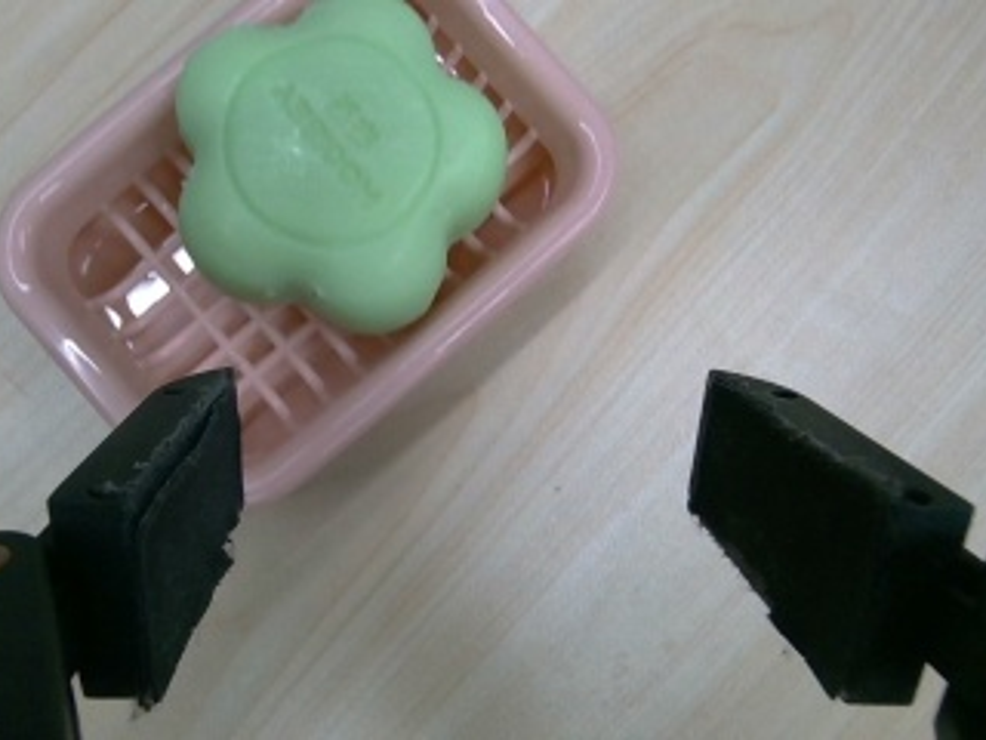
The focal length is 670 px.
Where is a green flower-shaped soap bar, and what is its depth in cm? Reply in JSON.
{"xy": [349, 146], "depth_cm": 12.0}
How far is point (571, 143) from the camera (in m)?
0.15
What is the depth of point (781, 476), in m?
0.08
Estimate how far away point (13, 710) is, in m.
0.05
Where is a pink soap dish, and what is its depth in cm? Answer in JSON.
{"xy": [109, 294], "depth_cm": 15.4}
